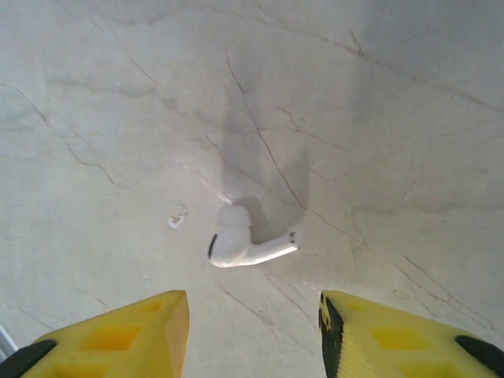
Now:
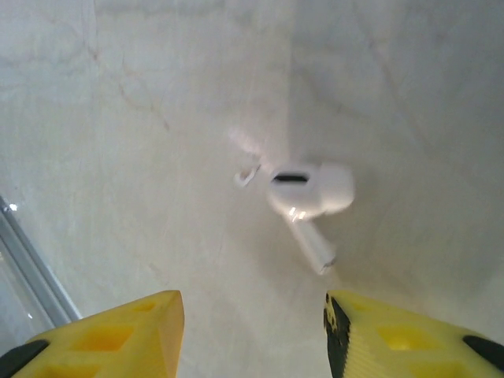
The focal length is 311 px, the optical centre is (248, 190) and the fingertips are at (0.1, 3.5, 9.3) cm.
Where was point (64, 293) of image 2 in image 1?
[5, 335]
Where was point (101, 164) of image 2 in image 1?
[49, 211]
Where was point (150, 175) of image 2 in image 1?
[96, 220]
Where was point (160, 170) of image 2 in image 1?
[105, 216]
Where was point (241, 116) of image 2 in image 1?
[171, 175]
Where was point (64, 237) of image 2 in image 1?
[8, 280]
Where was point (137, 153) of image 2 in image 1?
[84, 202]
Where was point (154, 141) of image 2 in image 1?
[100, 191]
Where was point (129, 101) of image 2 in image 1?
[77, 158]
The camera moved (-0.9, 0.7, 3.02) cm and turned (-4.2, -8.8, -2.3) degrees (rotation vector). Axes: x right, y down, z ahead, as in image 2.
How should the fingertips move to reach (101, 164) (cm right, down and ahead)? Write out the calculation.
Match in image 1: (49, 211)
Lens distortion: small
Corrected for the turn = (49, 211) rotated by (4.2, 8.8, 2.3) degrees = (111, 181)
Parallax in y = 181 - 164 = 17 px
Pixels from centre = 181 - 190 = -9 px
Depth = (focal length · move down - pixels from centre · move ahead) / parallax = (311 · 0.7 - (-9) · 3.02) / 17 = (217.7 - (-27.18)) / 17 = 244.88 / 17 = 14.4 cm
Right of the camera = (x - centre x) · depth / focal length = (101 - 248) · 14.4 / 311 = -6.8 cm
Down from the camera = (y - centre y) · depth / focal length = (164 - 190) · 14.4 / 311 = -1.2 cm
From the fingertips = (right, down, depth) - fingertips = (-6.8, -1.2, 14.4) - (0.1, 3.5, 9.3) = (-6.9, -4.7, 5.1) cm
Between the fingers? no
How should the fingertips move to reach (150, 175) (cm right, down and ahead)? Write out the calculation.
Match in image 1: (96, 220)
Lens distortion: small
Corrected for the turn = (96, 220) rotated by (4.2, 8.8, 2.3) degrees = (151, 191)
Parallax in y = 191 - 175 = 16 px
Pixels from centre = 191 - 190 = 1 px
Depth = (focal length · move down - pixels from centre · move ahead) / parallax = (311 · 0.7 - 1 · 3.02) / 16 = (217.7 - 3.02) / 16 = 214.68 / 16 = 13.4 cm
Right of the camera = (x - centre x) · depth / focal length = (150 - 248) · 13.4 / 311 = -4.2 cm
Down from the camera = (y - centre y) · depth / focal length = (175 - 190) · 13.4 / 311 = -0.6 cm
From the fingertips = (right, down, depth) - fingertips = (-4.2, -0.6, 13.4) - (0.1, 3.5, 9.3) = (-4.3, -4.1, 4.1) cm
Between the fingers? no
